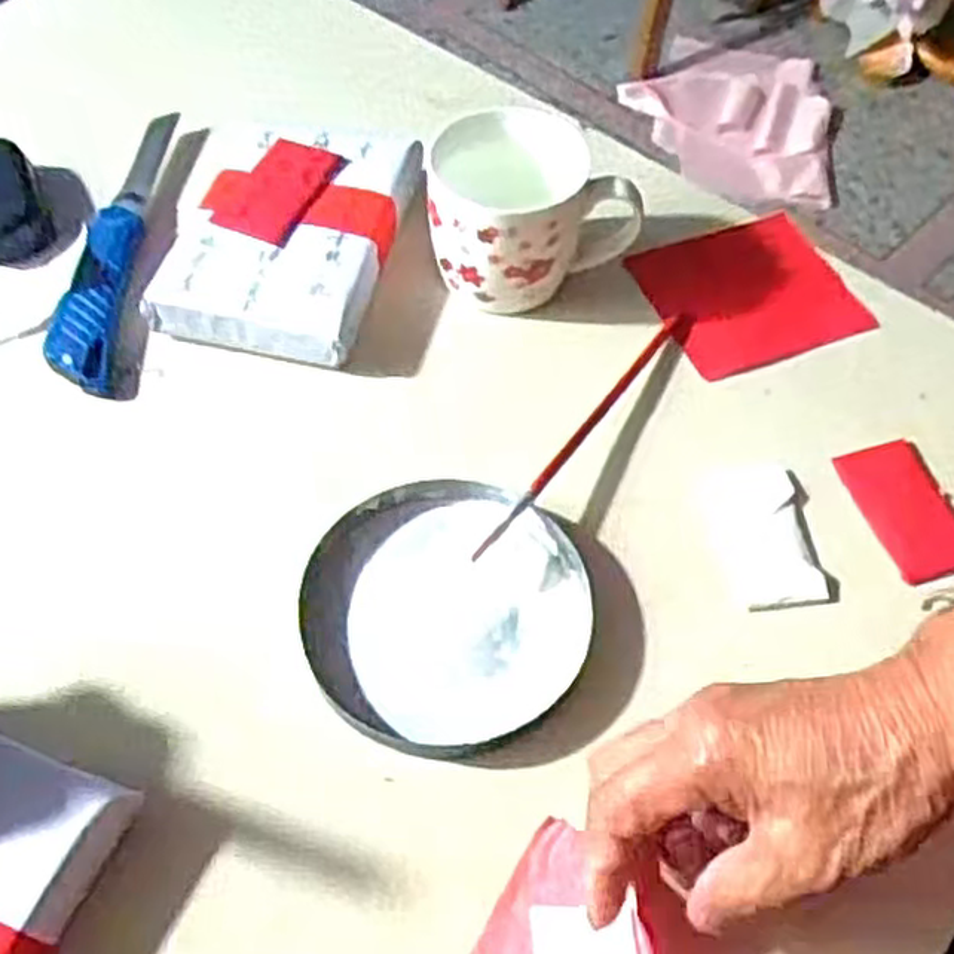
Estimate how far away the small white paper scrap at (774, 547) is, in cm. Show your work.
Edge pixels: (741, 469), (785, 608)
True size ≈ 6.9 cm
Size in pixels = √((785 - 741)² + (608 - 469)²) = 146 px
Focal length ≈ 1010 px
Depth = focal length · true size / size in pixels = 1010 · 6.9 / 146 = 47.7 cm
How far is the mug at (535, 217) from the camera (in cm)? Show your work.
Edge pixels: (426, 210), (644, 210)
True size ≈ 11.7 cm
Size in pixels = 644 - 426 = 218 px
Depth = focal length · true size / size in pixels = 1010 · 11.7 / 218 = 54.2 cm
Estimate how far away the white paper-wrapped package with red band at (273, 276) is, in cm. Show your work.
Edge pixels: (324, 129), (243, 352)
True size ≈ 13.2 cm
Size in pixels = √((324 - 243)² + (352 - 129)²) = 237 px
Depth = focal length · true size / size in pixels = 1010 · 13.2 / 237 = 56.3 cm
